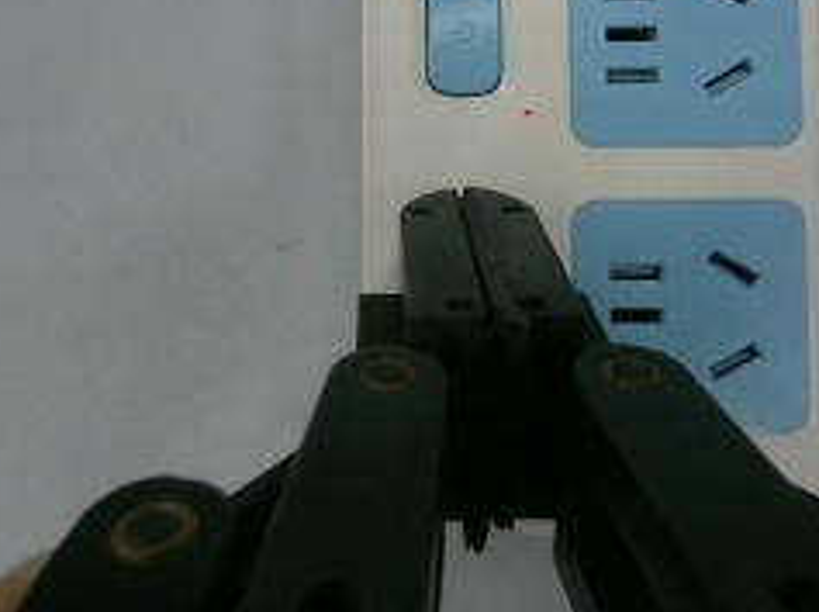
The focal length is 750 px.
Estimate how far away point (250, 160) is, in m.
0.145
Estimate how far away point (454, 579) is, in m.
0.138
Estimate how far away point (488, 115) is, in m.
0.117
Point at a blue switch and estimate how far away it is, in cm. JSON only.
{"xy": [464, 1], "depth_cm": 11.7}
